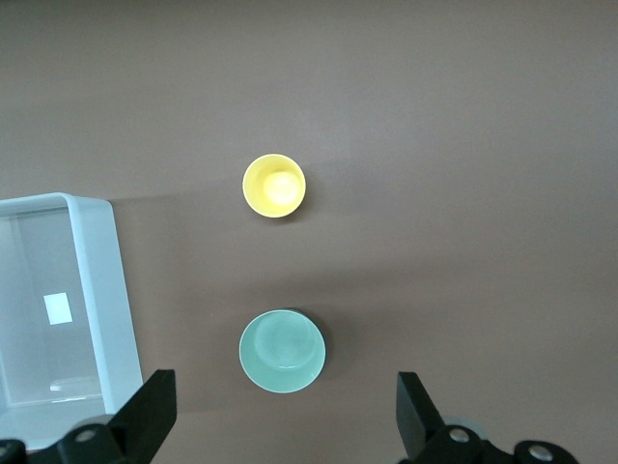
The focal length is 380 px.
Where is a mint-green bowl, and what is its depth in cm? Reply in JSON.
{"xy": [282, 350], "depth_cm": 56.1}
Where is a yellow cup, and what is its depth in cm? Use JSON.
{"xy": [273, 181], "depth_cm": 53.1}
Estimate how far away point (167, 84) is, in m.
0.528
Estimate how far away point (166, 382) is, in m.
0.139
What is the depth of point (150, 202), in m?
0.546
